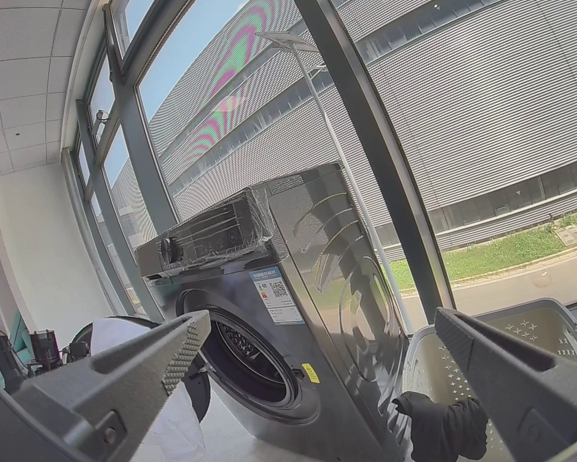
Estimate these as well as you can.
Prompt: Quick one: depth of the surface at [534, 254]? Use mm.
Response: 531 mm

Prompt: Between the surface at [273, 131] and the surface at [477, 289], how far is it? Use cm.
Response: 95.2 cm

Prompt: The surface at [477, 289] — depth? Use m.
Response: 0.666 m

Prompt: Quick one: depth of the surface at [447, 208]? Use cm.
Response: 65.2 cm

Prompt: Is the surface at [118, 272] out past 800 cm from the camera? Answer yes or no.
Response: No

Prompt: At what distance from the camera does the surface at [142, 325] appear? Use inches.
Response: 26.3 in

